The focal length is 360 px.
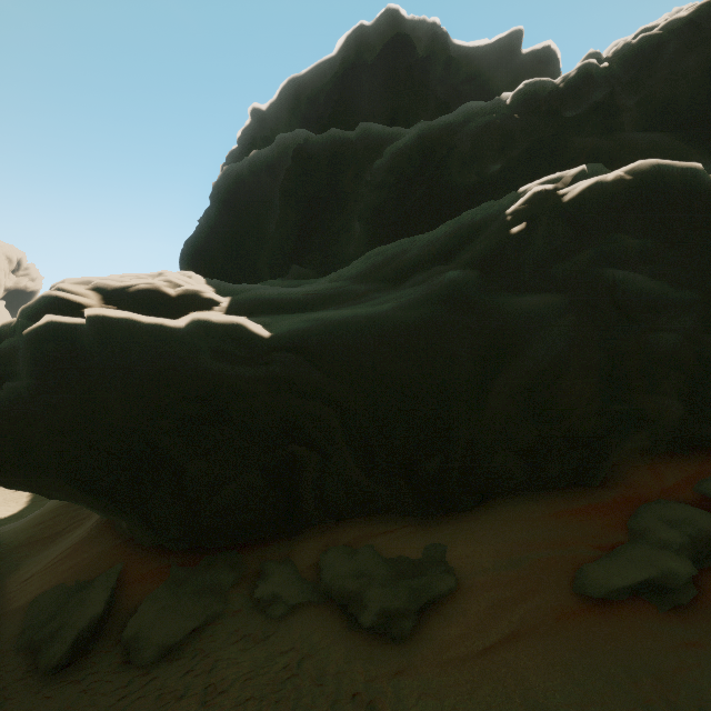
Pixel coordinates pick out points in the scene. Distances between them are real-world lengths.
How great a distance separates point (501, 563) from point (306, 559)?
5505mm

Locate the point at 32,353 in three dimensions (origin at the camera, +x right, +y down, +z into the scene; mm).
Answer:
(-9050, -47, 9969)

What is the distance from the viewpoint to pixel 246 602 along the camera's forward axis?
31.5 feet

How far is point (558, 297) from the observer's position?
31.9ft

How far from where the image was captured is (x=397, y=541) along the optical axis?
9531 millimetres

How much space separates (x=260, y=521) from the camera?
11.2 m

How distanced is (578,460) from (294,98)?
50281 mm

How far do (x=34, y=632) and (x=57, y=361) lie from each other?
7.25m

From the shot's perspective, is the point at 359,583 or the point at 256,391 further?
the point at 256,391

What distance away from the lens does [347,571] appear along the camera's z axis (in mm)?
9062

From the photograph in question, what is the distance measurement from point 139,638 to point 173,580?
1.62 meters

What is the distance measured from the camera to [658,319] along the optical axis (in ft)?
29.3

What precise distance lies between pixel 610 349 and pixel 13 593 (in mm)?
20520

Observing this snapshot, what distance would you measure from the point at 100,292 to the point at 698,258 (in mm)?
17895

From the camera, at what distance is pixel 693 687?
19.0ft

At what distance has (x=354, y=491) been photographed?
421 inches

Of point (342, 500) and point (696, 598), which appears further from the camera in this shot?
point (342, 500)

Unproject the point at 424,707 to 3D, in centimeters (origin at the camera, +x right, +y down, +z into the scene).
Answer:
(121, 614, 621)

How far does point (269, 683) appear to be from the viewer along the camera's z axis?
7277mm

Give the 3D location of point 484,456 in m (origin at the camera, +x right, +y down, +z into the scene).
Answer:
(3.36, 2.61, 9.23)

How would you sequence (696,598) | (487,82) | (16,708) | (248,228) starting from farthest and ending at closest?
(487,82) > (248,228) > (16,708) > (696,598)

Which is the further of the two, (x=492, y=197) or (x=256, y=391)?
(x=492, y=197)

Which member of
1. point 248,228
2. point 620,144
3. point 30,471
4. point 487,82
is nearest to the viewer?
point 30,471
